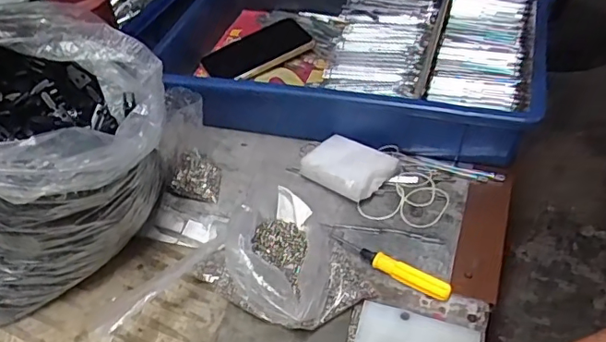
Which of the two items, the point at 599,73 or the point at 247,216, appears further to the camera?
the point at 599,73

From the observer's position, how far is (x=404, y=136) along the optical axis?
0.55m

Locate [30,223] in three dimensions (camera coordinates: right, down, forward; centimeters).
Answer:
(-19.1, 3.7, 35.0)

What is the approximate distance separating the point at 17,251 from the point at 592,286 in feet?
3.56

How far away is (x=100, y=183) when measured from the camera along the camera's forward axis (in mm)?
349

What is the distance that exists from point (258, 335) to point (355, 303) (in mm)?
86

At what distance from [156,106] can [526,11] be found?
0.46 meters

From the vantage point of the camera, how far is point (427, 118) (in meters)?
0.51

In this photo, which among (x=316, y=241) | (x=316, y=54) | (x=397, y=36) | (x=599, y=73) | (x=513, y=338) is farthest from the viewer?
(x=599, y=73)

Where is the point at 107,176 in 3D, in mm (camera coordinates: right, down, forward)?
(-136, 4, 350)

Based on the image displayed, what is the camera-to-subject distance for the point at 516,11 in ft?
2.07

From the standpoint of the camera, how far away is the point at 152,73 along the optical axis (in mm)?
421

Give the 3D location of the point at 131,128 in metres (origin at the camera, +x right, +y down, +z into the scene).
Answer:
(-0.127, -0.031, 0.377)

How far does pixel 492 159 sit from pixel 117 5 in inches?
20.57

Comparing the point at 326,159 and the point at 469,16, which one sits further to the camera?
the point at 469,16

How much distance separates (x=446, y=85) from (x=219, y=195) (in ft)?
0.86

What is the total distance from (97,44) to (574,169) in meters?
1.17

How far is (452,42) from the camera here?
596 mm

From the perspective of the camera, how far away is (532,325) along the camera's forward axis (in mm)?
1037

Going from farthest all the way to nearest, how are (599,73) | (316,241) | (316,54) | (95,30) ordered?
1. (599,73)
2. (316,54)
3. (316,241)
4. (95,30)

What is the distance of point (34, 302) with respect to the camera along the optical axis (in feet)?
1.41

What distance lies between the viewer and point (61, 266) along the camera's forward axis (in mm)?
403

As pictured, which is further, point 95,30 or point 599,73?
point 599,73
